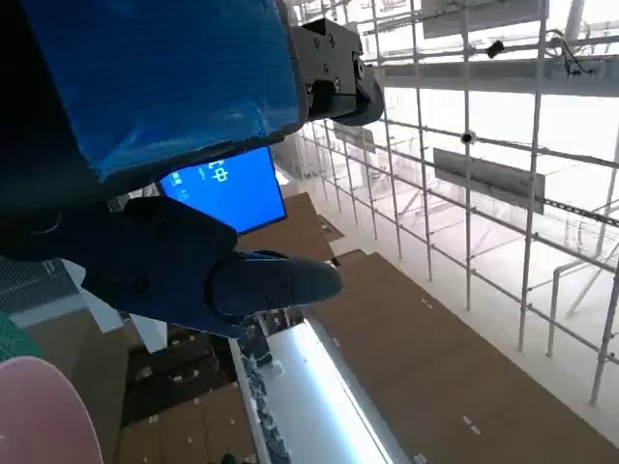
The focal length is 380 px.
> How far away does point (28, 313) sit from the point where this was shot?
43 inches
> If I'm looking through this camera, how far away is point (19, 306)?
43 inches
> In this picture, how far from the camera is point (37, 307)?
44 inches
